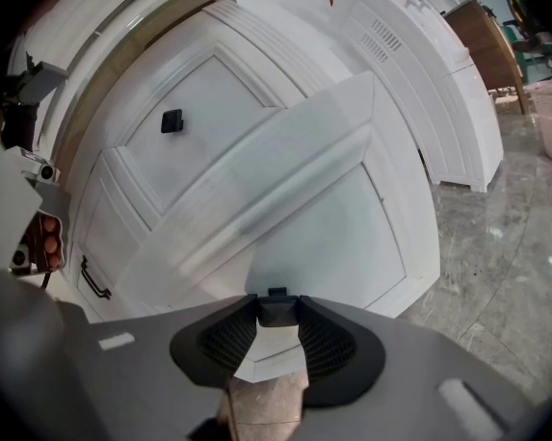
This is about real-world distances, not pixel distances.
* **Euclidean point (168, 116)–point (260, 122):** 12.2 cm
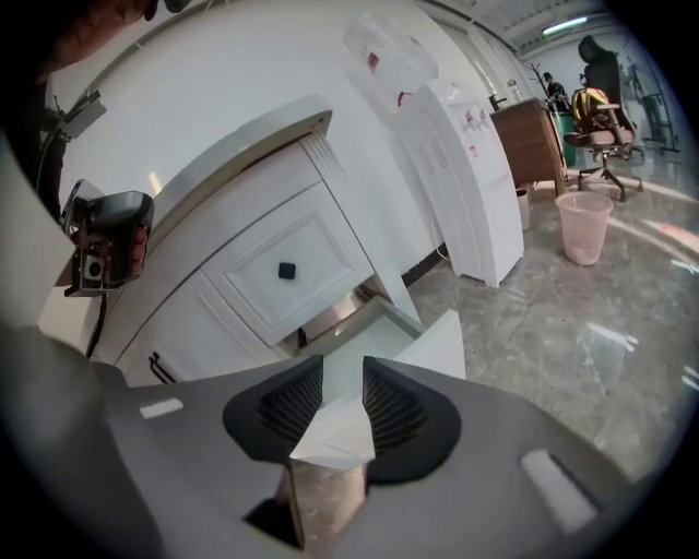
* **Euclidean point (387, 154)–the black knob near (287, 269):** 84.7 cm
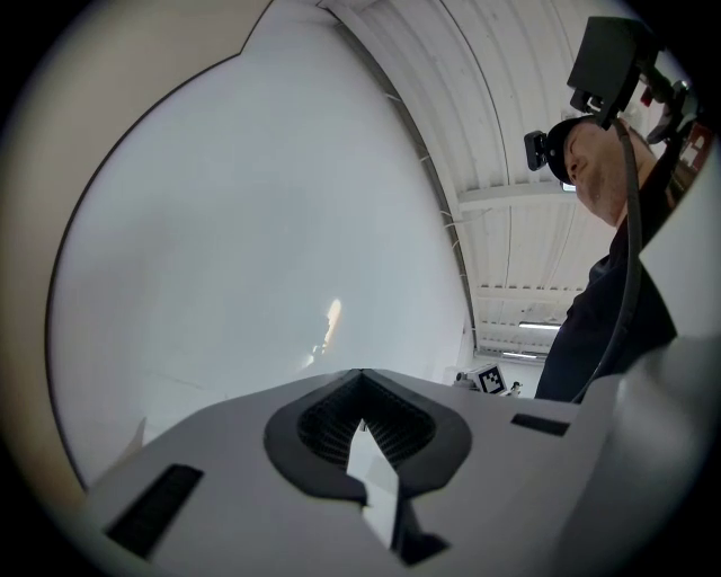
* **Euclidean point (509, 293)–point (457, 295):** 114.8 cm
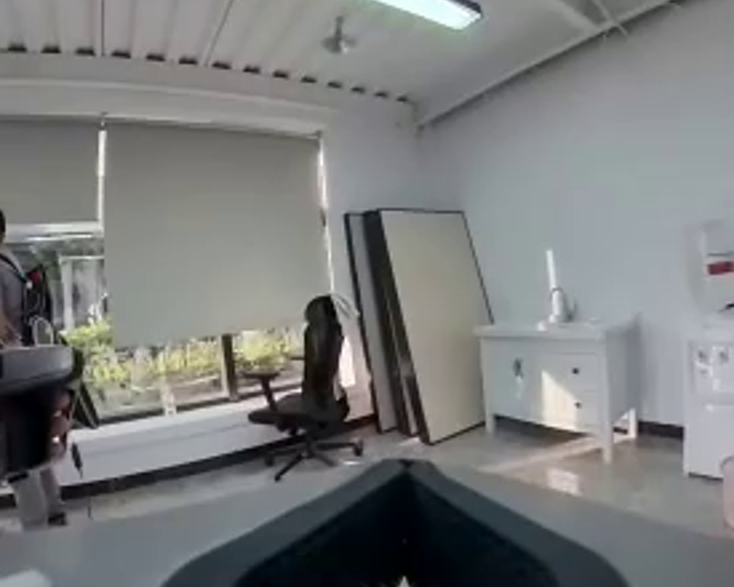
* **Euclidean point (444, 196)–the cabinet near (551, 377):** 209.2 cm
